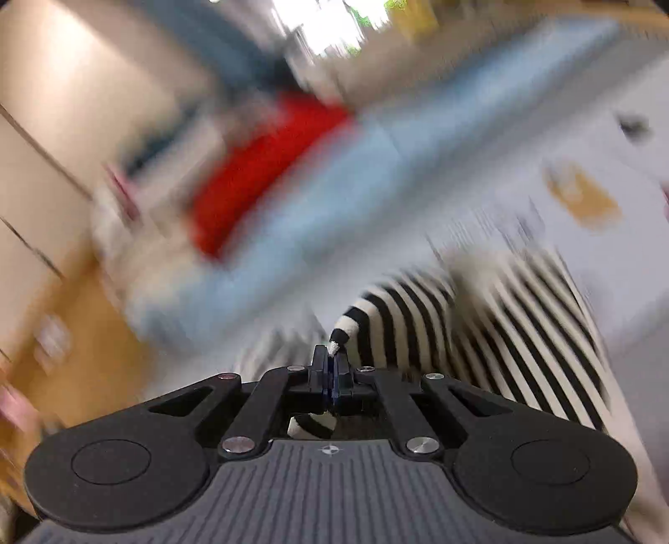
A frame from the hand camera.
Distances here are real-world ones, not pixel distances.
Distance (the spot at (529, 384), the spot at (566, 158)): 31.8 centimetres.
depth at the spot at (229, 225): 81.5 centimetres.
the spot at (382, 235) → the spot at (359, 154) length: 20.4 centimetres.
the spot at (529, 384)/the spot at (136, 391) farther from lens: The spot at (136, 391).
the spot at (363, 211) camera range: 64.6 centimetres.
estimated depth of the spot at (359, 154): 62.2 centimetres.
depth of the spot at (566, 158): 31.9 centimetres.
